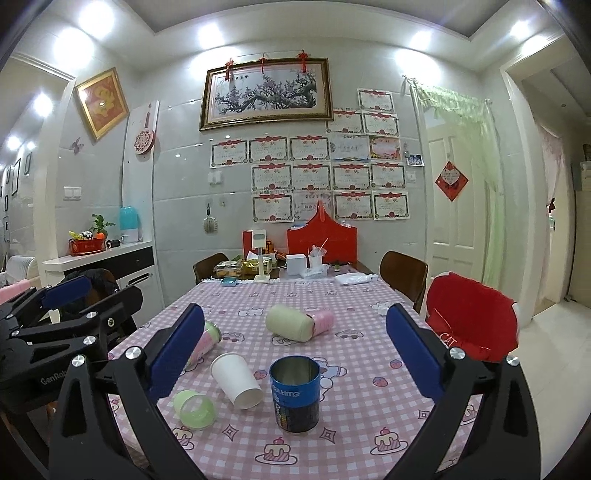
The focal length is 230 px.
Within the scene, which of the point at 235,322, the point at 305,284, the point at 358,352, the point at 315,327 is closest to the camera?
the point at 358,352

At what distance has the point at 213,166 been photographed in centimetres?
146.6

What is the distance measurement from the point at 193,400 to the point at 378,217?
4.830 feet

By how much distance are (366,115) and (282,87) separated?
63.4 centimetres

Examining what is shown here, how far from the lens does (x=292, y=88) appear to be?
136.8cm

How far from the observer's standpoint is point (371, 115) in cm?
138.4

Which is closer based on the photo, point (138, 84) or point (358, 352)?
point (358, 352)

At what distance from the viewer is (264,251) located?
1.39 m

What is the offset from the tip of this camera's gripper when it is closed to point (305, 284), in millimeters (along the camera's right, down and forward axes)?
(48, 143, 820)

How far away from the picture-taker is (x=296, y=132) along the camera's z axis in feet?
4.67

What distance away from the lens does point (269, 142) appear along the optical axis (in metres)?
1.44

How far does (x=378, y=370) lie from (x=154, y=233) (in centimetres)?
173.8

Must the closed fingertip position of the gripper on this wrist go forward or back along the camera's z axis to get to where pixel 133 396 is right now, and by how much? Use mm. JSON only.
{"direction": "back", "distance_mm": 83}

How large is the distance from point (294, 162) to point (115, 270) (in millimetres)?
1362

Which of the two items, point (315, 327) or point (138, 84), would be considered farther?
point (138, 84)

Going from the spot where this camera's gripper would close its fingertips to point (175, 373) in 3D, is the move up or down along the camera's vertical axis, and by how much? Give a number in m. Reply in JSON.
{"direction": "down", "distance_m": 0.019}

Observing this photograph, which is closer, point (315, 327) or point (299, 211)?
point (315, 327)

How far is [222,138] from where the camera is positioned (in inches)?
56.72

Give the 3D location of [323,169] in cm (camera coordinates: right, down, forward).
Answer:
(19.3, -47.5, 144.7)

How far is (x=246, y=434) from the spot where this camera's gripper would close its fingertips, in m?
0.27

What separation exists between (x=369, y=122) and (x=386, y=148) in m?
0.22

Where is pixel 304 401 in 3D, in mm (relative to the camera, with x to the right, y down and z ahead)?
(13, 194, 228)

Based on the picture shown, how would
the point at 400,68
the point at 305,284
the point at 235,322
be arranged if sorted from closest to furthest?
the point at 235,322
the point at 305,284
the point at 400,68

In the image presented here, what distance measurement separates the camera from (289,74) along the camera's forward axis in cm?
135.3

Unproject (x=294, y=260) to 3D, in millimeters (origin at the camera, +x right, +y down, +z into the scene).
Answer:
(3, 92, 1107)

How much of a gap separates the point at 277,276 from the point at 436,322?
720 mm

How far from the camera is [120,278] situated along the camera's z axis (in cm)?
112.7
